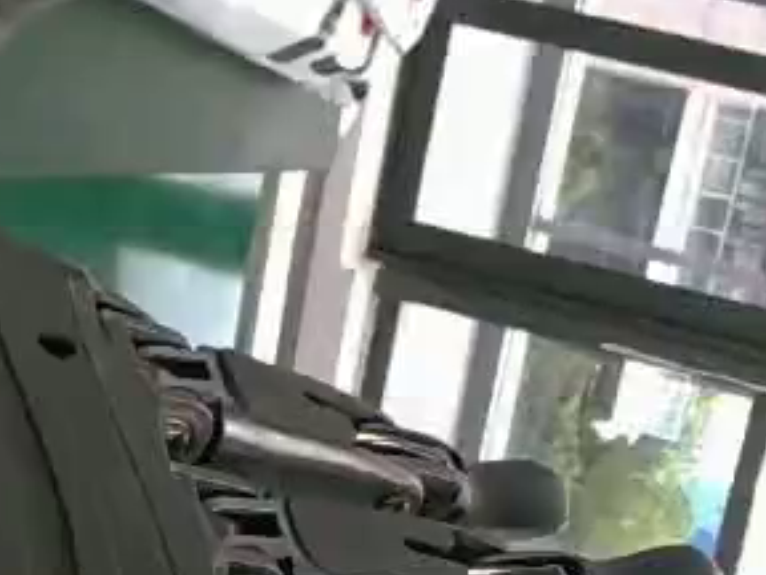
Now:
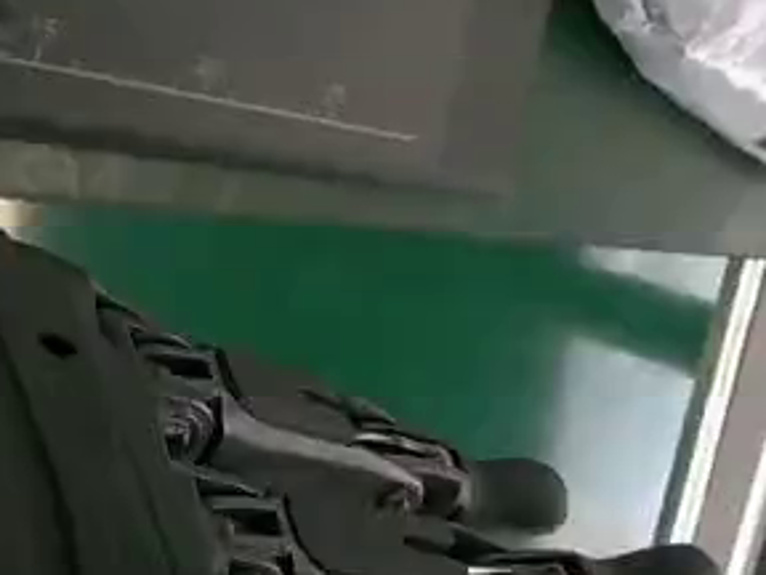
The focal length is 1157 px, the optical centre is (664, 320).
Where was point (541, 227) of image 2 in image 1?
[23, 166]
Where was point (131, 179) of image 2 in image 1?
out of view
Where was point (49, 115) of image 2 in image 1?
out of view
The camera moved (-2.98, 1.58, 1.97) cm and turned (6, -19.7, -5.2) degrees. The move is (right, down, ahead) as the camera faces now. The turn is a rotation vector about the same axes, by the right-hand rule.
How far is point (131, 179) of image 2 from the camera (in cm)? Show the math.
In image 1: out of view, so can't triangulate
Depth ≈ 34.2 cm
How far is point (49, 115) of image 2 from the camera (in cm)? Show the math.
In image 1: out of view, so can't triangulate
Depth ≈ 28.2 cm
